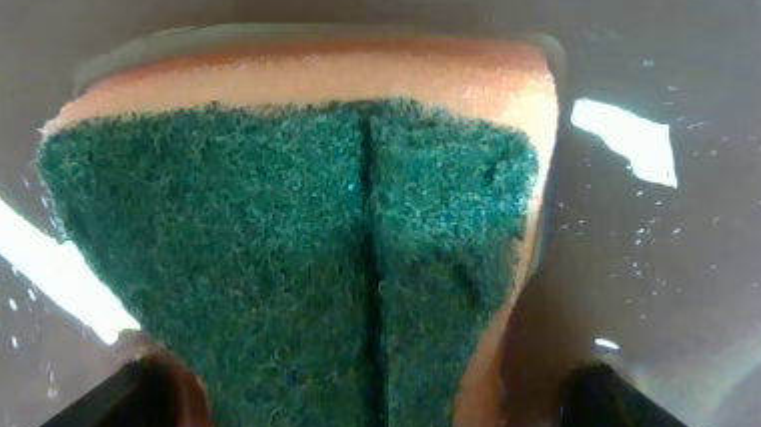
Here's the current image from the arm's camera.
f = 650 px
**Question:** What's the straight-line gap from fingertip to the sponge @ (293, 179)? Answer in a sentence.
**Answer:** The distance from the fingertips to the sponge @ (293, 179) is 1.7 in.

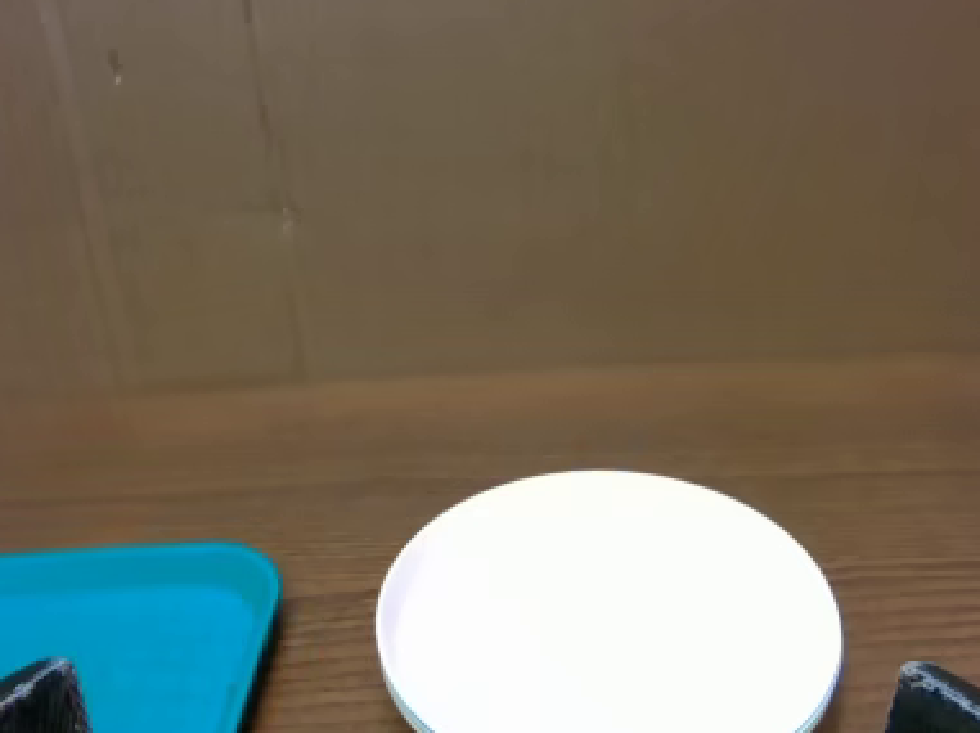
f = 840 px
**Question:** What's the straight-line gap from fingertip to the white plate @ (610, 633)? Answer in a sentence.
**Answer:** The distance from the fingertips to the white plate @ (610, 633) is 10.7 in.

